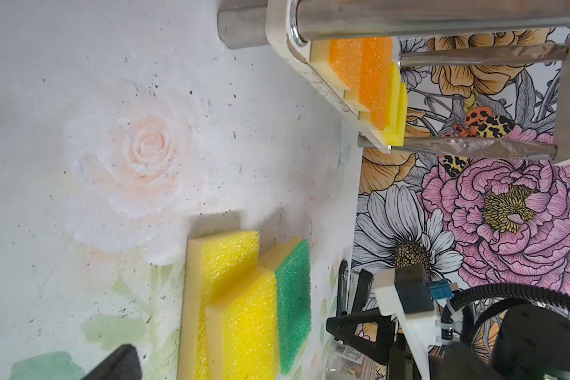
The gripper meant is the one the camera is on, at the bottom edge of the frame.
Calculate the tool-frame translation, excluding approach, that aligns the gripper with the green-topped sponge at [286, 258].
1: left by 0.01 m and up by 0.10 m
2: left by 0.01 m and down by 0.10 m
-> 2
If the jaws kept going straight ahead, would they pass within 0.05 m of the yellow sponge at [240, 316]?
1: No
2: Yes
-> 1
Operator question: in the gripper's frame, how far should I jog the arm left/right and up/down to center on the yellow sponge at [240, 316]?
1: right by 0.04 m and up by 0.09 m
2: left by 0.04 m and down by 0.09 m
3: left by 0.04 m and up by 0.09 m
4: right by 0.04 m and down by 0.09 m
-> 2
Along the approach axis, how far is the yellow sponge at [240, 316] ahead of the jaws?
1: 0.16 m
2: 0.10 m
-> 2
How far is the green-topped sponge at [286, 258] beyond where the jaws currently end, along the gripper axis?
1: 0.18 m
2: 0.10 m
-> 1
